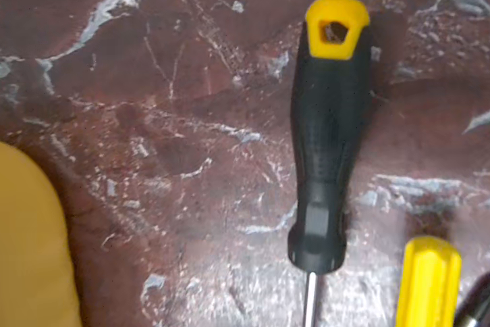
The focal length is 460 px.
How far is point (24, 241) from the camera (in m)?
0.174
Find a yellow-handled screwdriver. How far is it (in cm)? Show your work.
Pixel: (425, 311)
Edges: (396, 314), (453, 322)
Span in pixels = √((453 - 396)² + (322 - 314)²) = 58 px
True span ≈ 1.8 cm
Distance = focal length · true span / span in pixels = 460 · 1.8 / 58 = 14.3 cm
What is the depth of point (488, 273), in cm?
15.9
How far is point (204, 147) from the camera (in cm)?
18.5
